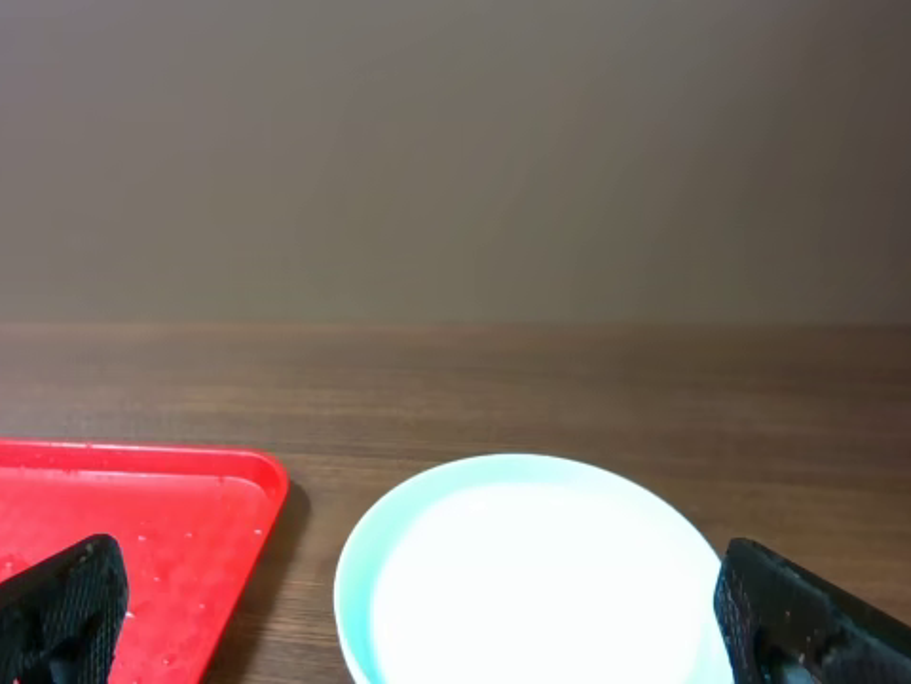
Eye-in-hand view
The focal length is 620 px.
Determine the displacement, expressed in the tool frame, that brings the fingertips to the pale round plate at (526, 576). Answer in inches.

2.1 in to the right, then 7.0 in down, then 6.8 in forward

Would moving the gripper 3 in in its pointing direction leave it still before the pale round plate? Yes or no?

yes

